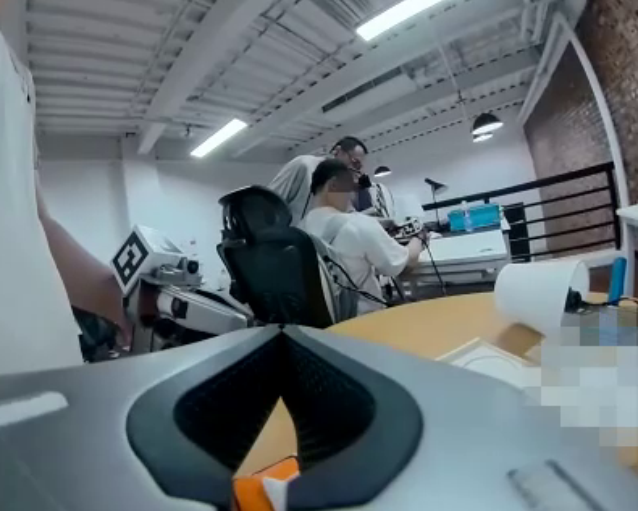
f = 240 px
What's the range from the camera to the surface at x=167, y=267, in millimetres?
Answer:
265 millimetres.
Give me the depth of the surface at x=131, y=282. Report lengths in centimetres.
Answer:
24.1 centimetres.
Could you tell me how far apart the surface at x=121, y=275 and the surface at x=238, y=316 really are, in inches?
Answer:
6.4 inches.
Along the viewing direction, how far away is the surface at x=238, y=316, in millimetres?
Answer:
243 millimetres.
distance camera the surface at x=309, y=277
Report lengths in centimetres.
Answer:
80.4 centimetres.
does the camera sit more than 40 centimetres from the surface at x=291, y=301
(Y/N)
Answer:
Y.
